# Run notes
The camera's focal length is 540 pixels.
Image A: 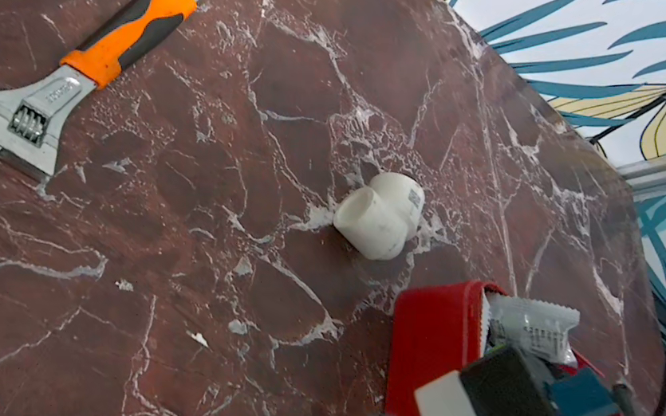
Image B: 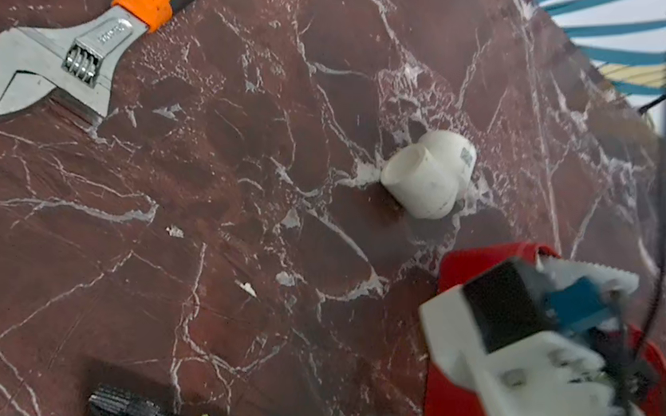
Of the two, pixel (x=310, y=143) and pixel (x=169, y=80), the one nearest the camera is pixel (x=169, y=80).
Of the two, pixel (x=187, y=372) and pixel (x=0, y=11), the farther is pixel (x=187, y=372).
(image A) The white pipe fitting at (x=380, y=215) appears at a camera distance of 36.5 cm.
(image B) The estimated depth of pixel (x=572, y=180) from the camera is 59.6 cm.
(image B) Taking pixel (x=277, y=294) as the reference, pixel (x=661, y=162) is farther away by 49.8 cm.
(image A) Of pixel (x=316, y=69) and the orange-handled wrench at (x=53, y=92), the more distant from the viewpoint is pixel (x=316, y=69).
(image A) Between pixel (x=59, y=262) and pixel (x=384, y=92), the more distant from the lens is pixel (x=384, y=92).
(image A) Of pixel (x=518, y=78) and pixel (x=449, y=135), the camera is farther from pixel (x=518, y=78).
